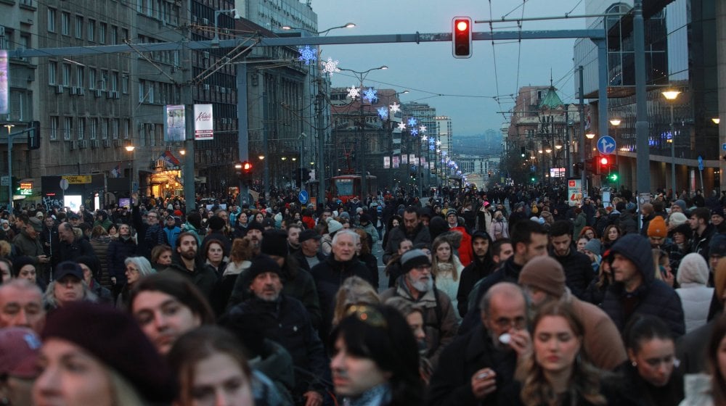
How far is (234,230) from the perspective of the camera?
19.9 m

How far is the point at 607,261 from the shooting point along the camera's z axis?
333 inches

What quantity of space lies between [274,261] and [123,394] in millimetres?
4425

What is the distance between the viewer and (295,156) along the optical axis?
251 feet

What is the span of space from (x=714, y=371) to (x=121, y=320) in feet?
8.06

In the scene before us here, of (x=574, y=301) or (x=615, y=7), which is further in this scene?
(x=615, y=7)

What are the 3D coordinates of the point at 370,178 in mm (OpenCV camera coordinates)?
(543, -1732, 77625)

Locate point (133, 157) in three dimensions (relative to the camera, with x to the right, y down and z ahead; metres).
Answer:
(-14.86, -2.94, 70.69)

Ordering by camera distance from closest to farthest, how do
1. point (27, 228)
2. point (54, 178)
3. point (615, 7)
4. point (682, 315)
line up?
point (682, 315), point (27, 228), point (54, 178), point (615, 7)

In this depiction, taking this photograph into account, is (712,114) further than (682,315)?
Yes

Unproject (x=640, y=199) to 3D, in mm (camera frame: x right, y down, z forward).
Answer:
(5128, -74, 20125)

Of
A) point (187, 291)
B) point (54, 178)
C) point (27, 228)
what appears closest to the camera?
point (187, 291)

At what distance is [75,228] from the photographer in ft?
55.9

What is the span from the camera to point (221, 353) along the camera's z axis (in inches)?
133

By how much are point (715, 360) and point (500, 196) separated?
186ft

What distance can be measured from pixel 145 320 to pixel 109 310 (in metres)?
1.04

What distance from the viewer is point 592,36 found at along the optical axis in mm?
25875

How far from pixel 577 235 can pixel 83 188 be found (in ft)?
99.0

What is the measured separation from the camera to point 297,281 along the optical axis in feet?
30.0

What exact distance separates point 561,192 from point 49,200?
76.4 ft

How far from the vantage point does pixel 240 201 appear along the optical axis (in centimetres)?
3253

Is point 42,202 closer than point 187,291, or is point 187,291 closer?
point 187,291

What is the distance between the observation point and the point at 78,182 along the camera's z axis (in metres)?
48.2
